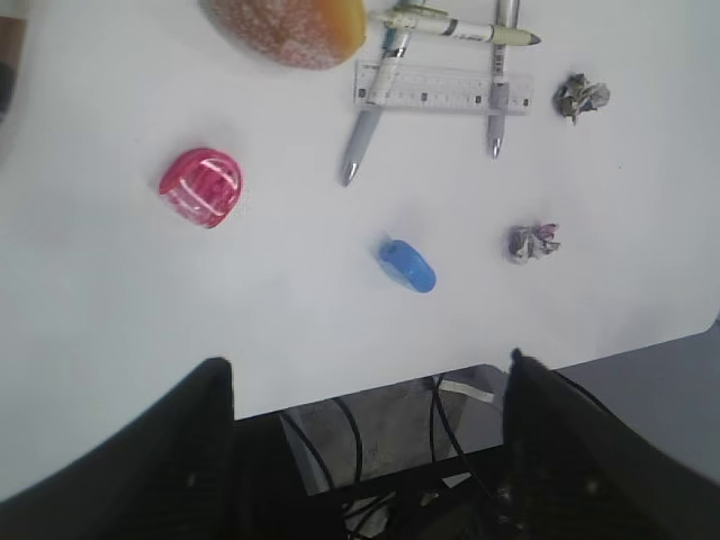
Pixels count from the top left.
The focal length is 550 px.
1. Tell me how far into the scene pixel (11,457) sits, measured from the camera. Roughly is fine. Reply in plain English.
294 mm from the camera.
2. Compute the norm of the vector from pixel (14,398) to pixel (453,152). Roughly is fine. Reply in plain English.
roughly 313 mm
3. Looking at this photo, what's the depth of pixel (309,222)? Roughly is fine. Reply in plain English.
It's about 357 mm away.
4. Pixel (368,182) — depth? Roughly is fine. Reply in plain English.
Around 374 mm.
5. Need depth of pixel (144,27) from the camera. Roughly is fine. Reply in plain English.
Around 275 mm.
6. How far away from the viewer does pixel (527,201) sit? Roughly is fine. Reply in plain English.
About 469 mm.
